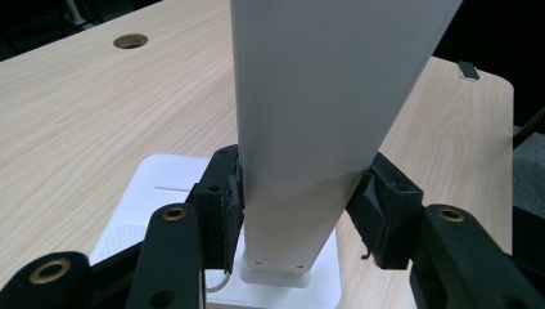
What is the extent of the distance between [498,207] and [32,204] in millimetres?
408

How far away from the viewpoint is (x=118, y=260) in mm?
64

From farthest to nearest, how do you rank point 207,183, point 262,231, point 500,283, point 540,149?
1. point 540,149
2. point 262,231
3. point 207,183
4. point 500,283

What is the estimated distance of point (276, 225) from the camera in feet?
0.382

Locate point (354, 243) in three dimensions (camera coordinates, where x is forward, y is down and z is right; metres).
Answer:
(0.222, 0.071, 0.065)

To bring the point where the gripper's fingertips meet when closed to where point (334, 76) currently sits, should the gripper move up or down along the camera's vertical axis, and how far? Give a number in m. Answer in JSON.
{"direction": "up", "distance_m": 0.024}

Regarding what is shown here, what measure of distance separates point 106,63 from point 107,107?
10.0 cm

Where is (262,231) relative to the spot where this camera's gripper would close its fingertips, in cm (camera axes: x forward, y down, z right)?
(0.9, 2.6, -1.4)

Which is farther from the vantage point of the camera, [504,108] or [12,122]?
[504,108]

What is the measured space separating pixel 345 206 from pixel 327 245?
12.0cm

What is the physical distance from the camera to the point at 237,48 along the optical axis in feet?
0.192

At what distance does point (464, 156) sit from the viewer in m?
0.296

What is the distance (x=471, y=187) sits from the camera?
0.268 m

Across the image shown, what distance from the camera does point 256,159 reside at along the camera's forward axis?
0.271 ft

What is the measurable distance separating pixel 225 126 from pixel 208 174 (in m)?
0.228

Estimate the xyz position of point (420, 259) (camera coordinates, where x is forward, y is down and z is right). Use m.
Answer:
(0.072, 0.027, 0.038)

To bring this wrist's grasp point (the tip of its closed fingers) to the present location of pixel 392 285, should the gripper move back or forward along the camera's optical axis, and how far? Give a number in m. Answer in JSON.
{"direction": "forward", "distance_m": 0.089}

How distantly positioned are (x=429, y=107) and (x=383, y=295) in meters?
0.252

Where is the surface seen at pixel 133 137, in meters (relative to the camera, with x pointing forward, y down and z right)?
(0.288, -0.018, -0.144)

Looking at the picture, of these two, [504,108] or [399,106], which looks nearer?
[399,106]

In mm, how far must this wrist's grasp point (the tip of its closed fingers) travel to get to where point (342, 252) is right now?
132

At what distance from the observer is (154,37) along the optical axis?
432mm

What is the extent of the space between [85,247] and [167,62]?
267mm

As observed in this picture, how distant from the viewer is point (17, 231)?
21.4cm

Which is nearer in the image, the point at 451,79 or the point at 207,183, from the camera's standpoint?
the point at 207,183

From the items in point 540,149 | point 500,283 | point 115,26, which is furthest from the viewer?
point 540,149

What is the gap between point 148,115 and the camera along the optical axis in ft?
1.022
